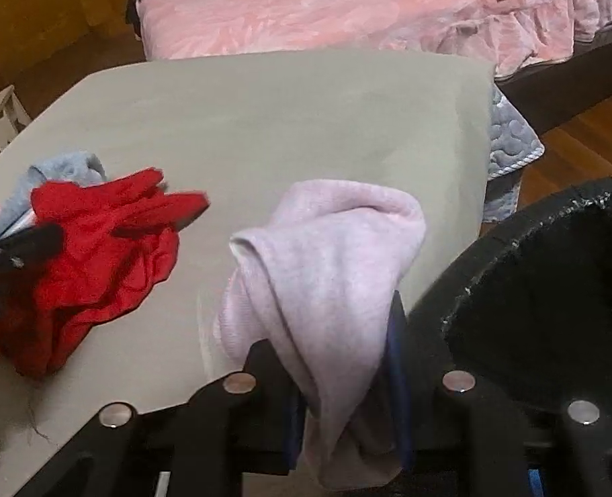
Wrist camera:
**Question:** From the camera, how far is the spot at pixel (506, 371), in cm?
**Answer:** 19.1 centimeters

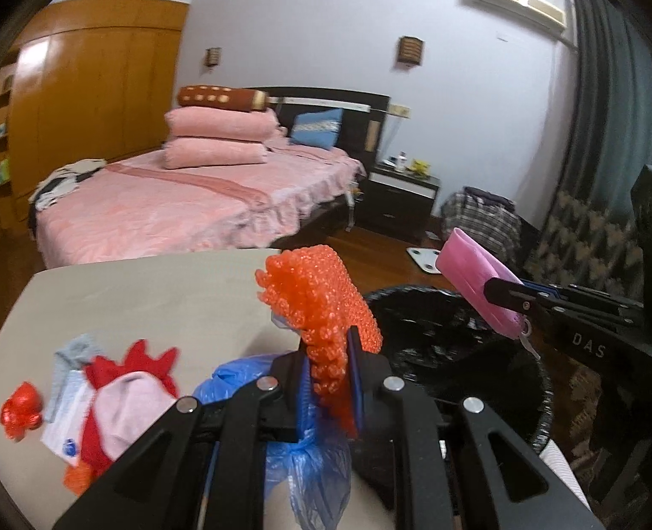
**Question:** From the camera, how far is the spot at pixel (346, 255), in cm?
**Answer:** 154.5 centimeters

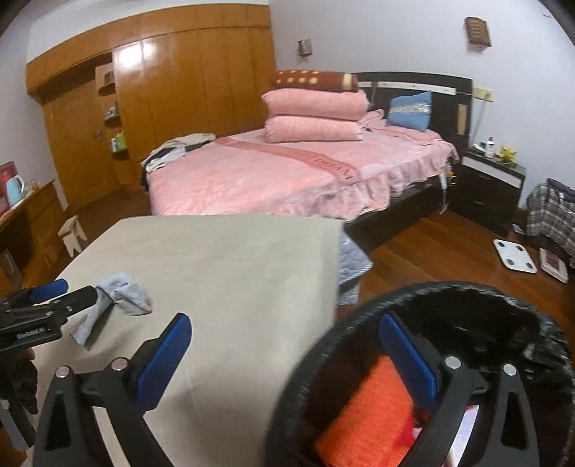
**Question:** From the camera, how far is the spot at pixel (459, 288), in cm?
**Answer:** 22.1 centimeters

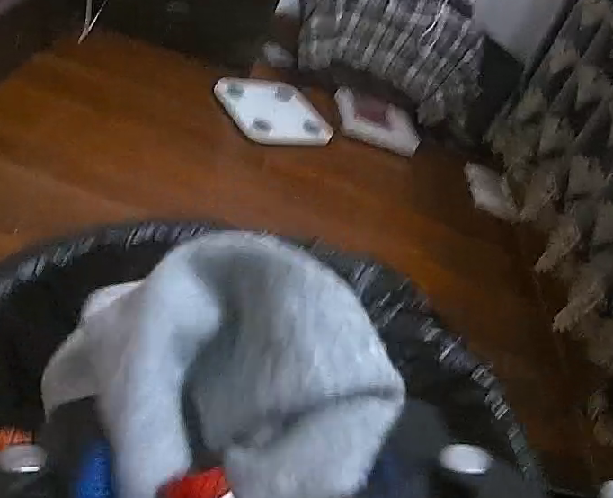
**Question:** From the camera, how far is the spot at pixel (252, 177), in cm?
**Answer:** 131.8 centimeters

